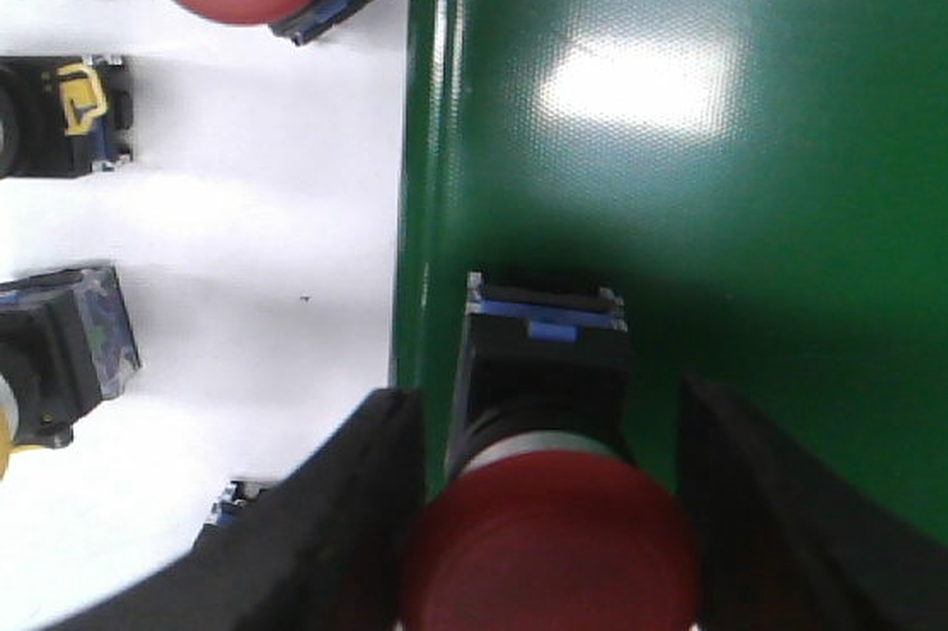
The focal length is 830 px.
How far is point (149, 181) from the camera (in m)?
0.237
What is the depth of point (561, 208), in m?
0.175
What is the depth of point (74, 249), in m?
0.240
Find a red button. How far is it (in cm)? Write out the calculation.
Position in the image: (551, 563)
Endpoints: (403, 574), (698, 574)
Size in pixels = 698 - 403 = 295 px
Real size ≈ 3.8 cm
Distance from the camera = focal length · real size / size in pixels = 830 · 3.8 / 295 = 10.7 cm
